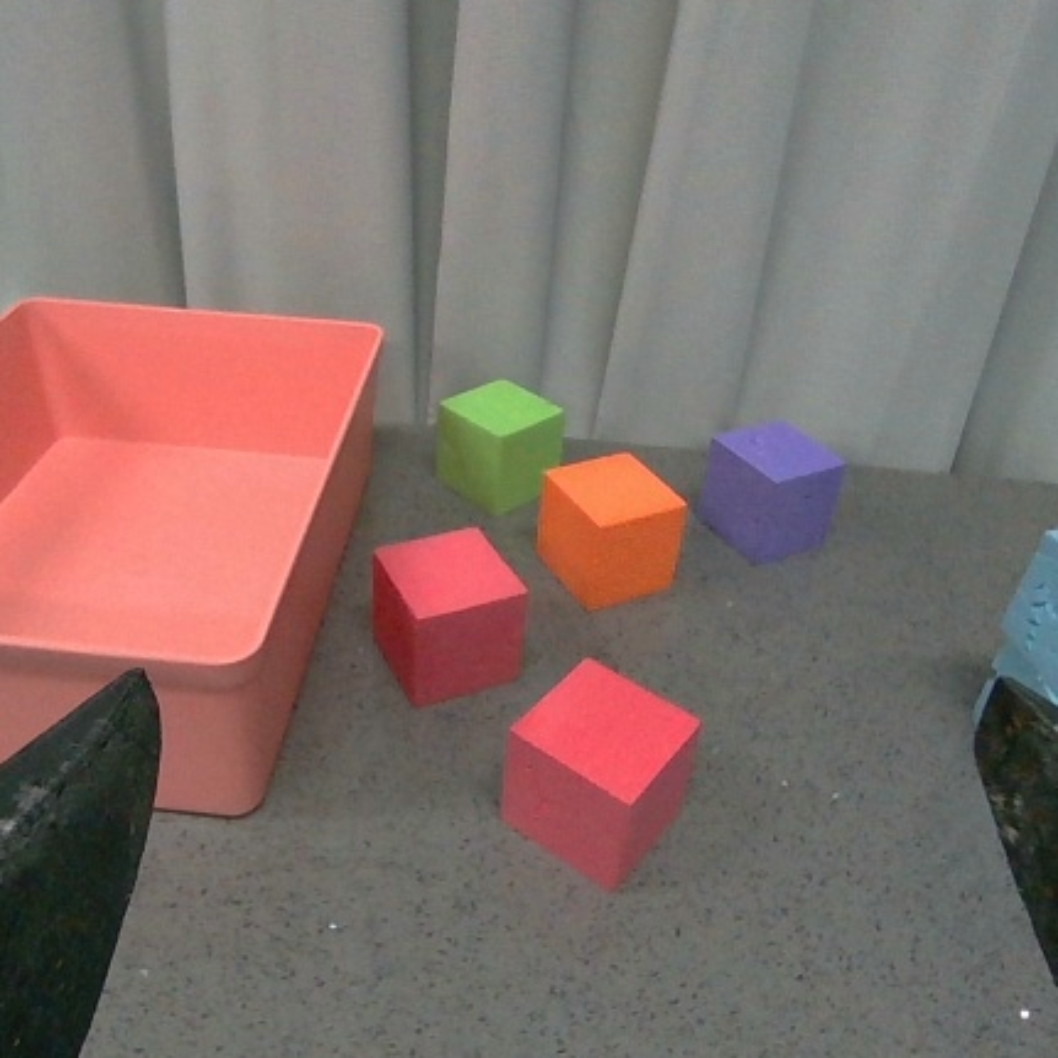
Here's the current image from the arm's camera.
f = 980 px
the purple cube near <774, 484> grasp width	7.9 cm
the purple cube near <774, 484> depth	57.6 cm
